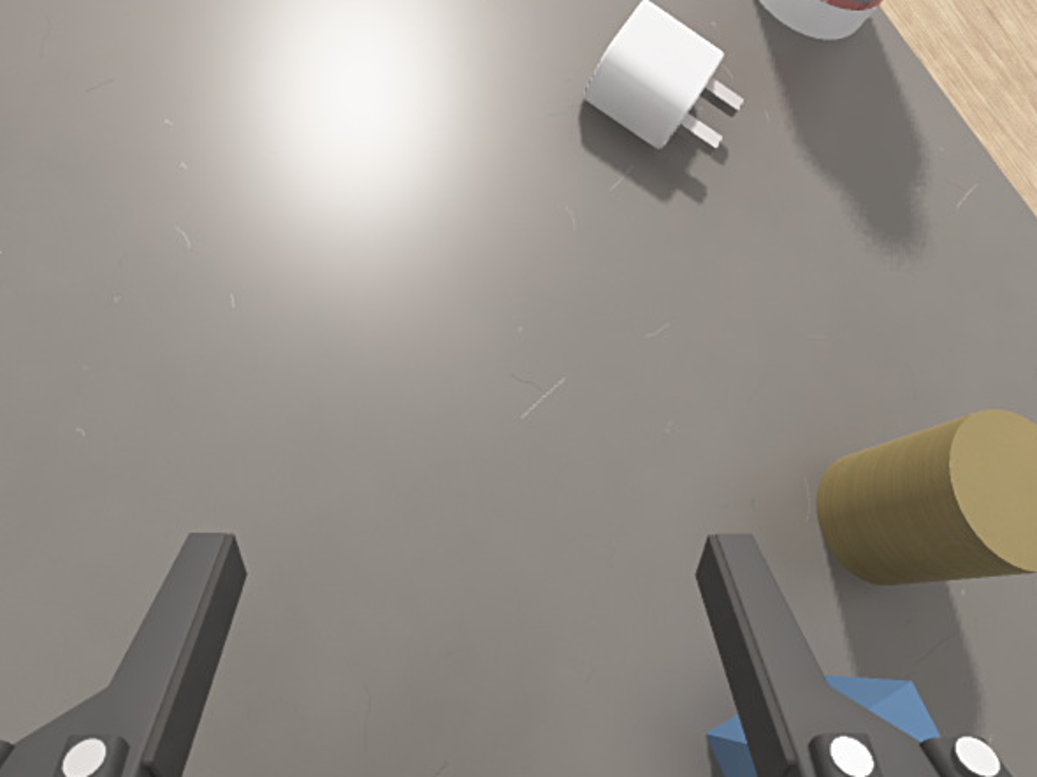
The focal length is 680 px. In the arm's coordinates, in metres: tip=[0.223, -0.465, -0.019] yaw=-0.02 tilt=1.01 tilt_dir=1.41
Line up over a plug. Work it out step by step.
Plug: at (659, 79)
Where the gripper would land if it went straight down: (410, 584)
Gap right in the image ≈ 0.075 m
Gap up in the image ≈ 0.165 m
Image right, in the arm's axes = (cos(yaw), sin(yaw)) = (cos(-0.02), sin(-0.02)) = (1.000, -0.020)
Image up, in the arm's axes = (-sin(yaw), cos(yaw)) = (0.020, 1.000)
Move = gap right × image right + gap up × image up = 0.075 × (1.000, -0.020) + 0.165 × (0.020, 1.000) = (0.078, 0.164) m
New position = tip + move = (0.223, -0.465) + (0.078, 0.164) = (0.301, -0.301) m
Distance to move = √(0.078² + 0.164²) = 0.182 m
Lined up to begin with (within 0.02 m)? 0.182 ≥ 0.02, so no
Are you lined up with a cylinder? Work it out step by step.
Cylinder: at (955, 503)
Where the gripper would land if it went straight down: (410, 584)
Gap right in the image ≈ 0.132 m
Gap up in the image ≈ 0.020 m
Image right, in the arm's axes = (cos(yaw), sin(yaw)) = (cos(-0.02), sin(-0.02)) = (1.000, -0.020)
Image up, in the arm's axes = (-sin(yaw), cos(yaw)) = (0.020, 1.000)
Move = gap right × image right + gap up × image up = 0.132 × (1.000, -0.020) + 0.020 × (0.020, 1.000) = (0.132, 0.017) m
New position = tip + move = (0.223, -0.465) + (0.132, 0.017) = (0.355, -0.448) m
Distance to move = √(0.132² + 0.017²) = 0.133 m
Lined up (within 0.02 m)? 0.133 ≥ 0.02, so no
